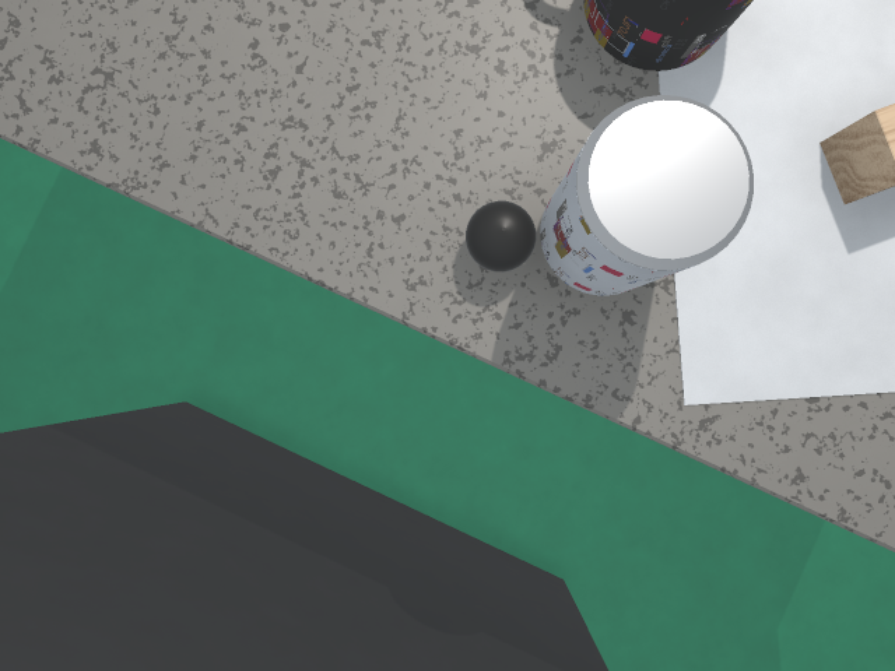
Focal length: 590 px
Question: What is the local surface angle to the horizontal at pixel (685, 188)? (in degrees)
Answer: 0°.

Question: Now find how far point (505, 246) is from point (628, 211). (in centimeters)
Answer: 8.5 centimetres.

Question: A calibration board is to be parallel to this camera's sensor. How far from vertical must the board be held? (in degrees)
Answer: 88°.

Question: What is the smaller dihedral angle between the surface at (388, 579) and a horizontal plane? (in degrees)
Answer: 90°.

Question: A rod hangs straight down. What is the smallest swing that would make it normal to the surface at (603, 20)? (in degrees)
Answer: 88°.

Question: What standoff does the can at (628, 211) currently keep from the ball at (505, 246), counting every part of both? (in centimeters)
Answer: 0.5 centimetres.

